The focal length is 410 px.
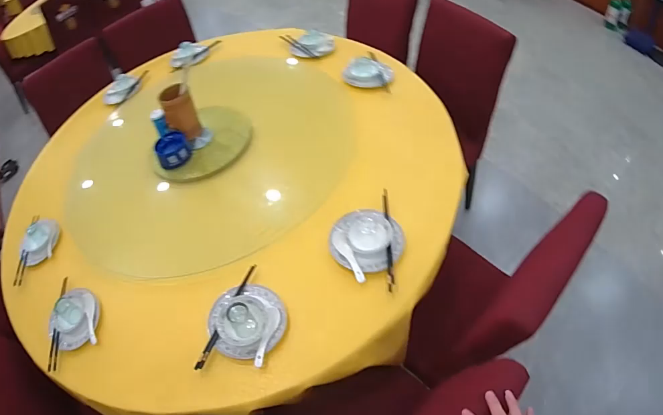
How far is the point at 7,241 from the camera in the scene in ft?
3.60

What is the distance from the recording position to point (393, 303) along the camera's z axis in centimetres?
86.8

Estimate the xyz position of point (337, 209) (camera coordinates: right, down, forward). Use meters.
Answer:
(0.014, 0.005, 1.053)

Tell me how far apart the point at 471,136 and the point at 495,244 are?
74.8 centimetres

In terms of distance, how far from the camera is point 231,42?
5.564 ft

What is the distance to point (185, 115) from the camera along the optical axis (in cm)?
122.4

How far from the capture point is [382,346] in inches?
33.46

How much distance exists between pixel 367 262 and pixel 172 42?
1.60 metres

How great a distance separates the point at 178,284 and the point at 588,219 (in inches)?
36.97

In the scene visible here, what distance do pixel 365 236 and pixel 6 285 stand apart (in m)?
1.12

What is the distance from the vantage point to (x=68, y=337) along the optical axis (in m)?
0.85

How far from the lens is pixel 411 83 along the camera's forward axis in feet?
4.45

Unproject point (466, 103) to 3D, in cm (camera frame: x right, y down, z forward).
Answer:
(52.2, -41.4, 152.2)

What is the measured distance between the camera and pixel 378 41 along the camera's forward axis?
1696mm

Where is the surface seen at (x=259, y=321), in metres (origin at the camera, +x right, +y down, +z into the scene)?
(-0.151, 0.233, 0.827)

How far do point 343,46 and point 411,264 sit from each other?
3.371ft

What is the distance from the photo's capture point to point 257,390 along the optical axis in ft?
2.56

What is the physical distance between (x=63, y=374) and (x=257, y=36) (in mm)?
1499
